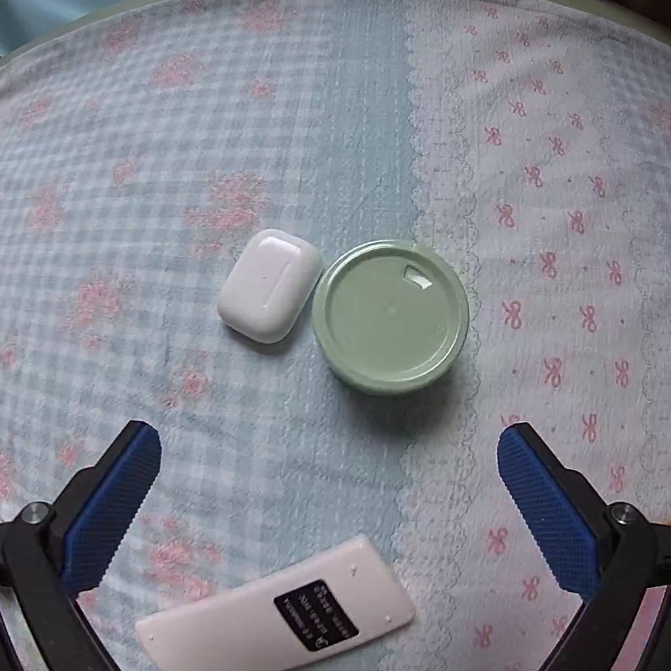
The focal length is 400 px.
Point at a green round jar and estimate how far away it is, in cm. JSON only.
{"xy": [391, 317], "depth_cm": 17.1}
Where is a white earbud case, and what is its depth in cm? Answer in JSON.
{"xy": [269, 285], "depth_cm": 20.2}
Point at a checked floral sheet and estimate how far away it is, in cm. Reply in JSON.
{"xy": [95, 193], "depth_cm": 25.3}
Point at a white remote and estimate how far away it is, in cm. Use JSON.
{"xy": [275, 612], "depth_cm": 15.8}
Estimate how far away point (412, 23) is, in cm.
26.4
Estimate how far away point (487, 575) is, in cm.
16.5
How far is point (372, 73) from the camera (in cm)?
25.4
